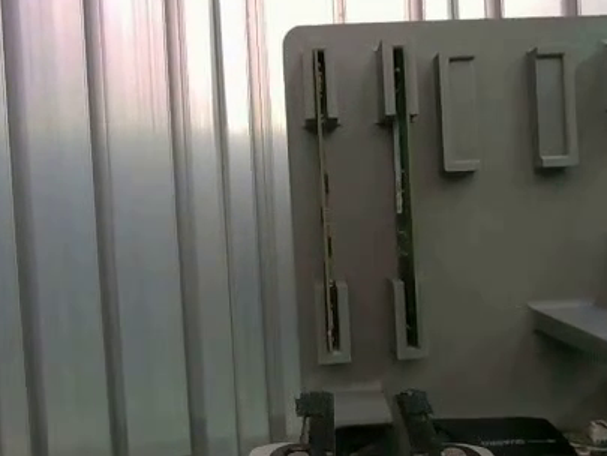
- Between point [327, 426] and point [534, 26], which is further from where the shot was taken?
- Point [534, 26].
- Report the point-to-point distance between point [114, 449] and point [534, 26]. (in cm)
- 29.6 centimetres.
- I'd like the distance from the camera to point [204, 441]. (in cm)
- 29.9 centimetres.
